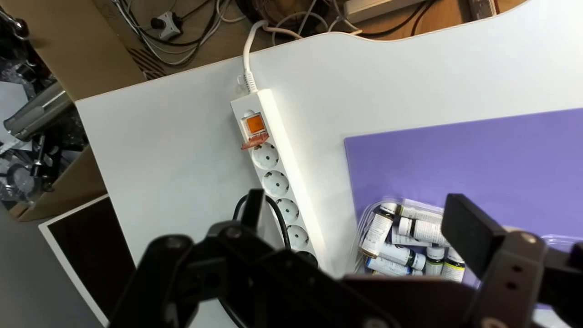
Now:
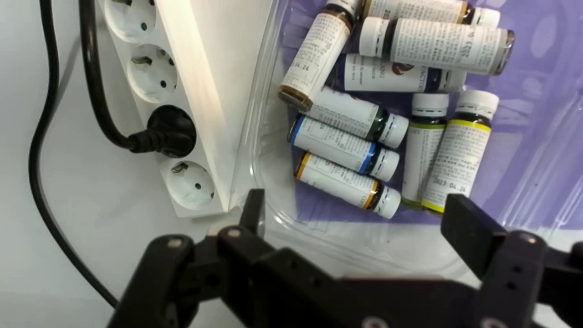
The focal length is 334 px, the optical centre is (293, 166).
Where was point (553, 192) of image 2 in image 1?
hidden
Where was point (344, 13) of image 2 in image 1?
[389, 214]
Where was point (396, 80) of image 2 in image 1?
[417, 242]
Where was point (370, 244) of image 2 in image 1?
hidden
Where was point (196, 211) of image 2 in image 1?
hidden
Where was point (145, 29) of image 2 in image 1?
[288, 211]
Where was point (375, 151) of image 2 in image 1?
[410, 271]
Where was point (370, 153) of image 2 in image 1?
[407, 272]
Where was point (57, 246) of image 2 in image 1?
[220, 309]
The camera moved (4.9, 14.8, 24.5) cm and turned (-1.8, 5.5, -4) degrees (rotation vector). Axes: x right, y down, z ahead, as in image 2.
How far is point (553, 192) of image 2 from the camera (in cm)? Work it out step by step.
Same point in image 1: hidden, so can't triangulate
Estimated depth ≈ 22.8 cm
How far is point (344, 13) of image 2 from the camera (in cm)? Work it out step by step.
Same point in image 1: (389, 214)
Lens distortion: small
Without the rotation = (389, 214) rotated by (1.8, -5.5, 4) degrees = (352, 208)
Parallax in y = 208 - 13 = 195 px
Pixels from centre = 208 - 166 = 42 px
Depth = (focal length · move down - pixels from centre · move ahead) / parallax = (334 · 14.8 - 42 · 24.5) / 195 = (4943.2 - 1029) / 195 = 3914.2 / 195 = 20.1 cm
